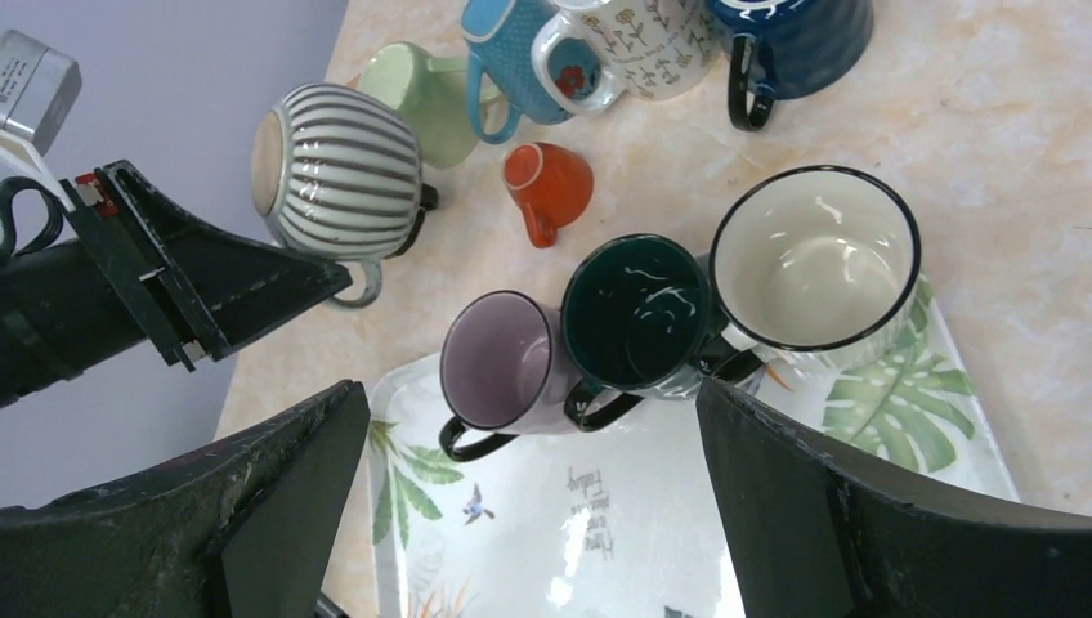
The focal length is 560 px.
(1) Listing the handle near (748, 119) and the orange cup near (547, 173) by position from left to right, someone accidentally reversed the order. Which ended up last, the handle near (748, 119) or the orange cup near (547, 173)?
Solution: The orange cup
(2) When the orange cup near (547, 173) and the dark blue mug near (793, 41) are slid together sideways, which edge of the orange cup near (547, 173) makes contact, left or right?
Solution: Right
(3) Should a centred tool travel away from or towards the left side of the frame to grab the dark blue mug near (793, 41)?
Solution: Away from
